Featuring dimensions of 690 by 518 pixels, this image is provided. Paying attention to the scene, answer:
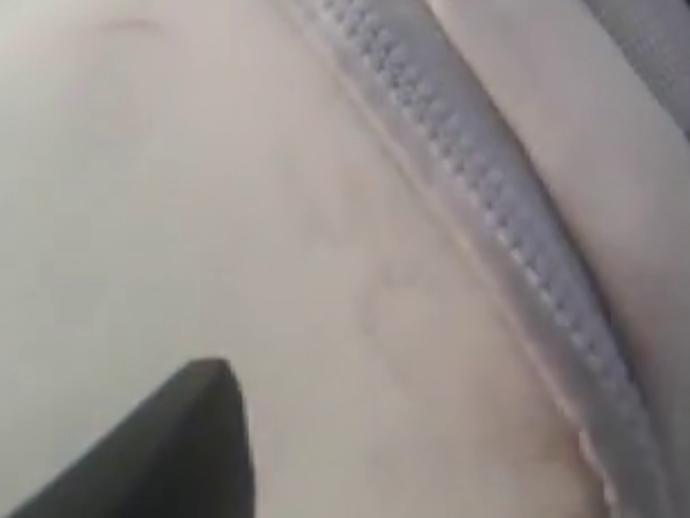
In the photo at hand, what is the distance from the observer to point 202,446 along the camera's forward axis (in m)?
0.11

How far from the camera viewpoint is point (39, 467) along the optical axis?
6.55 inches

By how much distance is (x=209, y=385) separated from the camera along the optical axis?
0.11 m

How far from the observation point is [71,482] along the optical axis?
97 mm
